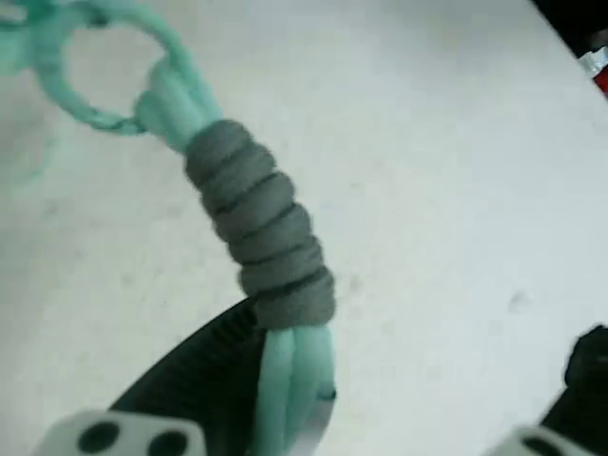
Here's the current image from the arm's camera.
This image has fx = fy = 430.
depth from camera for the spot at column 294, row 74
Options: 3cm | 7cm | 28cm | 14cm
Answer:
28cm
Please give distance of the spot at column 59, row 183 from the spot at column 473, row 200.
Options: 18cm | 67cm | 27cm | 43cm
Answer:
27cm
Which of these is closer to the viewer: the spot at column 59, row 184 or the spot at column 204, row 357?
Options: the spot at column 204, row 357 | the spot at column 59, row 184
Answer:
the spot at column 204, row 357
